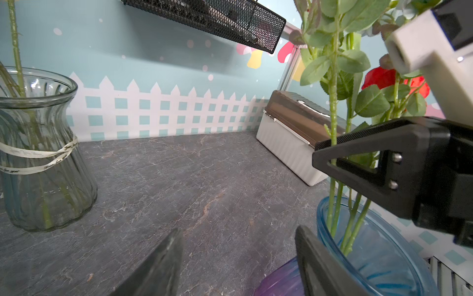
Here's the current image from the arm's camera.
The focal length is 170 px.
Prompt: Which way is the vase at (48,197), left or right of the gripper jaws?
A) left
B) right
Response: A) left

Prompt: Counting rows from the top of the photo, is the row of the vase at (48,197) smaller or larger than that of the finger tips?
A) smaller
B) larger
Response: A) smaller

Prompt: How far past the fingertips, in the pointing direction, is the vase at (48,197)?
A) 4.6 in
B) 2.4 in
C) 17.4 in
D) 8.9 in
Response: A) 4.6 in

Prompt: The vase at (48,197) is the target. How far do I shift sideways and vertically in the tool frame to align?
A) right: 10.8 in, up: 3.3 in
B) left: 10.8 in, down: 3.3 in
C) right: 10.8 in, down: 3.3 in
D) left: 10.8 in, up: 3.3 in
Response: B) left: 10.8 in, down: 3.3 in

